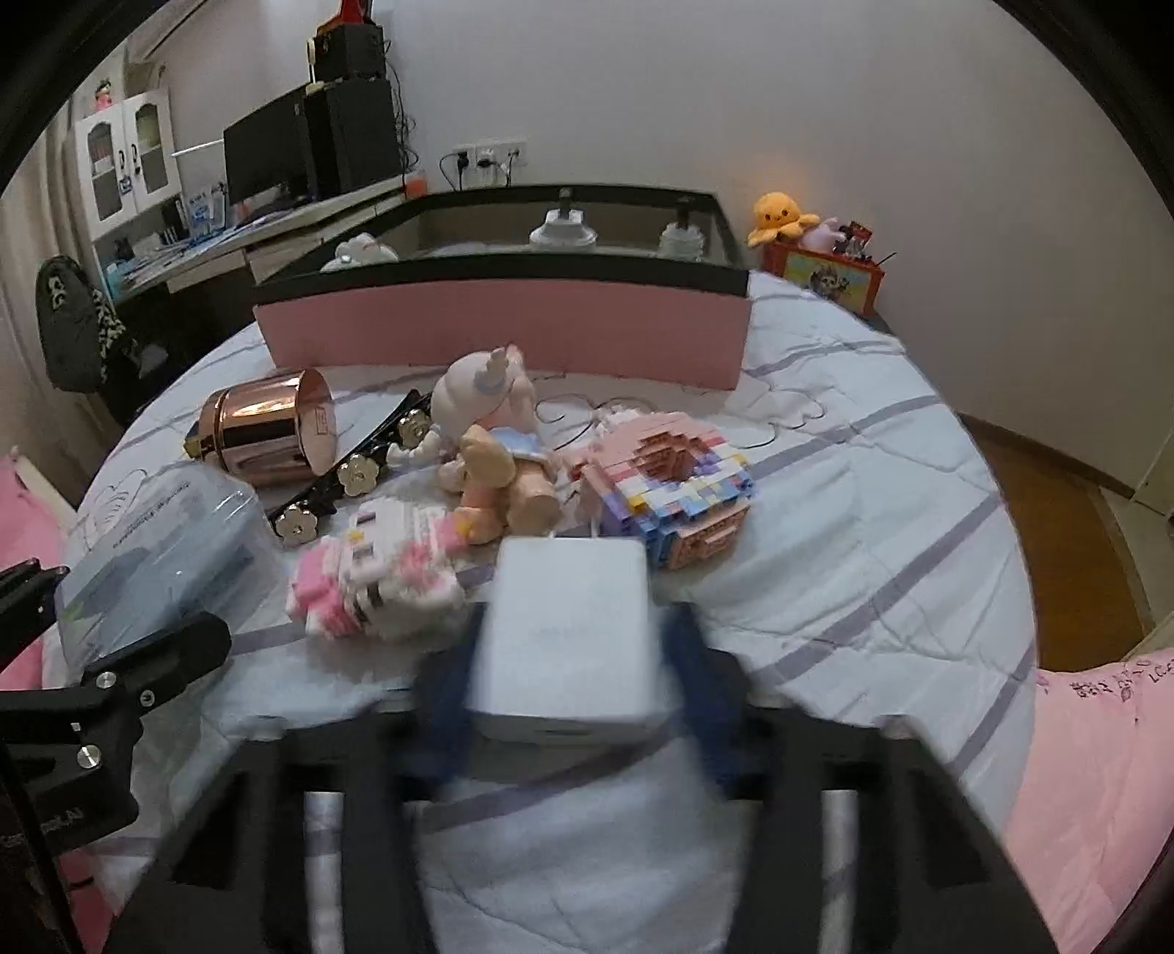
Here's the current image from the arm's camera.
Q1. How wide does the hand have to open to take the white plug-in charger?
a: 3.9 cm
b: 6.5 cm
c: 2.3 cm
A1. a

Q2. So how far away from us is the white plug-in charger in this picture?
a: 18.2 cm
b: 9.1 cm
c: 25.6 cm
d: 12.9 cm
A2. b

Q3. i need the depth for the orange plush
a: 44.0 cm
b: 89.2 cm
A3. b

